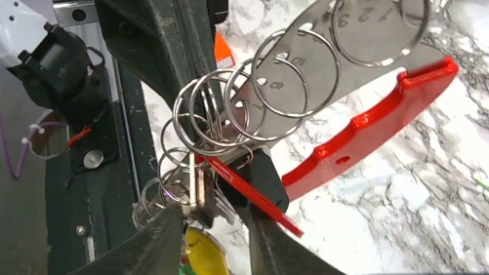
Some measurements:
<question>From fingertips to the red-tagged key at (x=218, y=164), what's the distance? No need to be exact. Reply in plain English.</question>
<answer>The red-tagged key at (x=218, y=164) is located 3 centimeters from the end effector's fingertips.</answer>
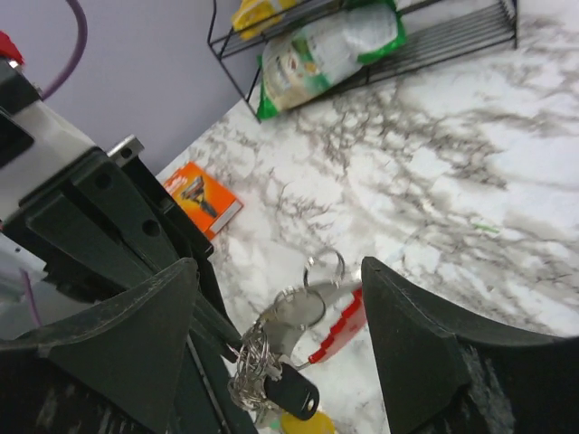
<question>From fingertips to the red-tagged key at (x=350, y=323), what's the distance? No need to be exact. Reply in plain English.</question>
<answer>The red-tagged key at (x=350, y=323) is located 9 centimeters from the end effector's fingertips.</answer>
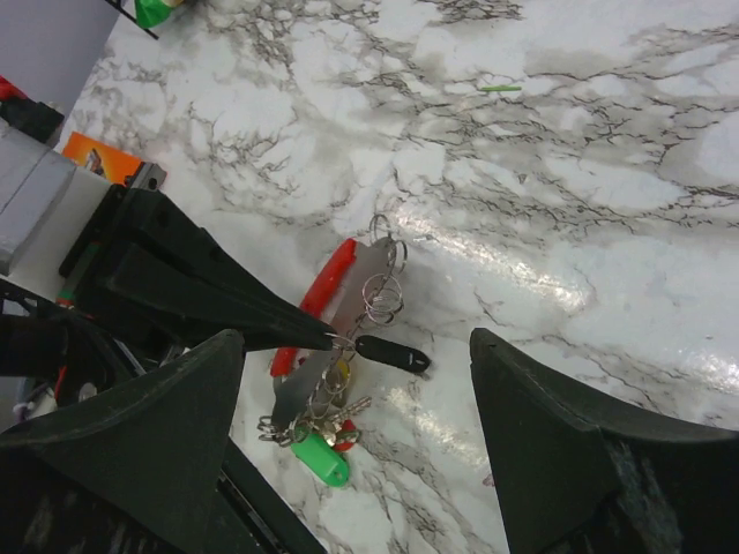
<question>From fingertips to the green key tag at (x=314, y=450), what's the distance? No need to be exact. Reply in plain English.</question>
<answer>The green key tag at (x=314, y=450) is located 18 centimeters from the end effector's fingertips.</answer>
